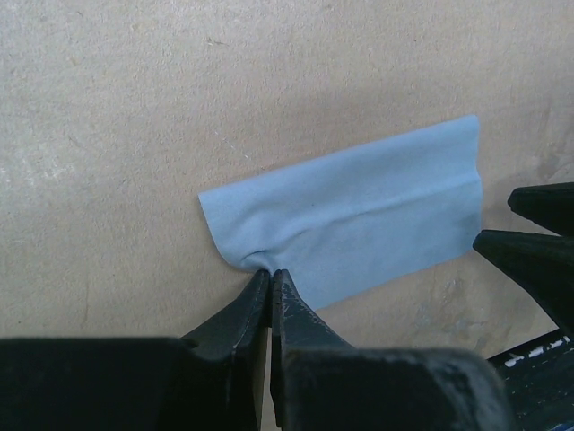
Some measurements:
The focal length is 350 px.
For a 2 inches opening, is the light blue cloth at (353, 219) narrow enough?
nope
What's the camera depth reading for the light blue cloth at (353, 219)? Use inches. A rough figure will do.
6
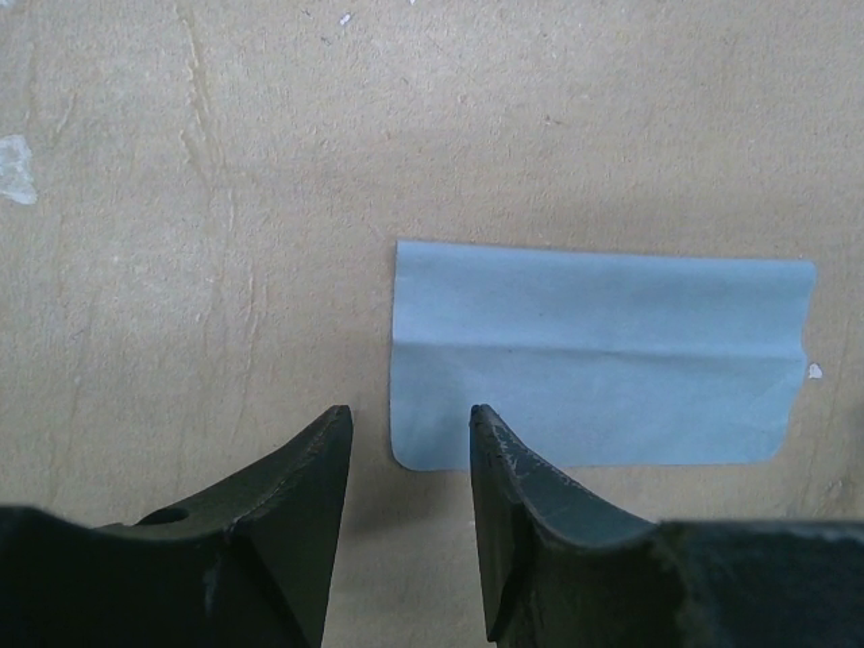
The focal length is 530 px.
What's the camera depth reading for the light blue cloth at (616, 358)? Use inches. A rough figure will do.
7
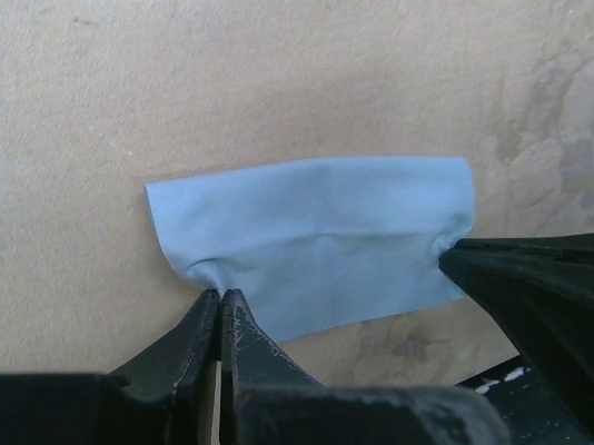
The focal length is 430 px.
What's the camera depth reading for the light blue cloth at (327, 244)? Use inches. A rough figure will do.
7
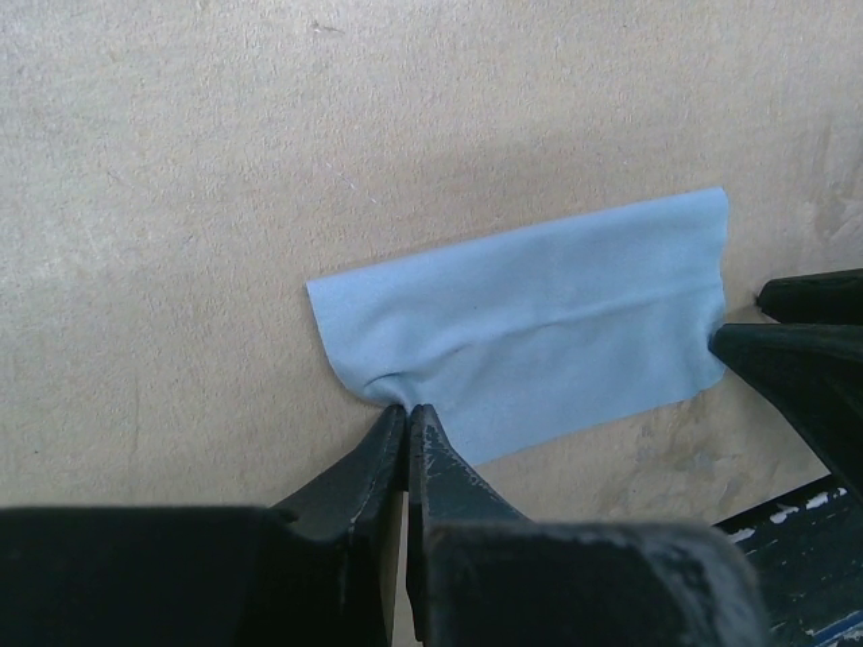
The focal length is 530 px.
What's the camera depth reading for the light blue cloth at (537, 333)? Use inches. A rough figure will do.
6
